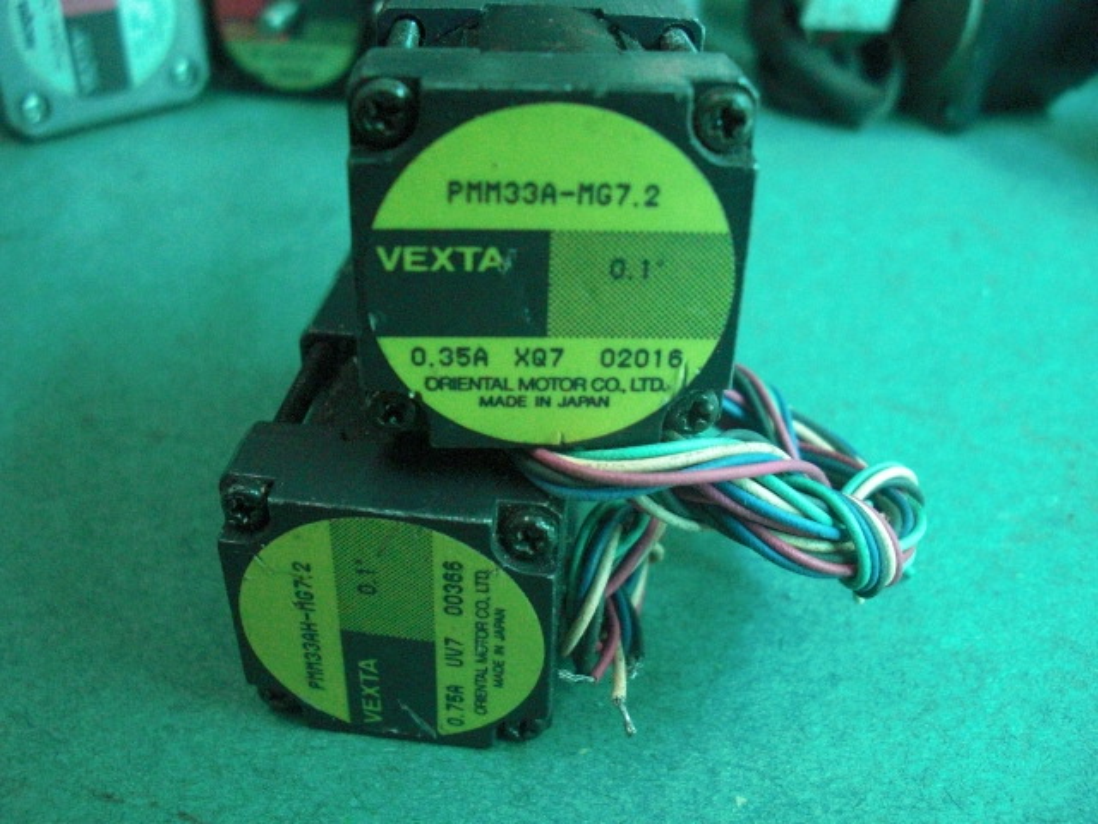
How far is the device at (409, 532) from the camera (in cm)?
12.1
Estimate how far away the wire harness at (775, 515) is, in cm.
11.2
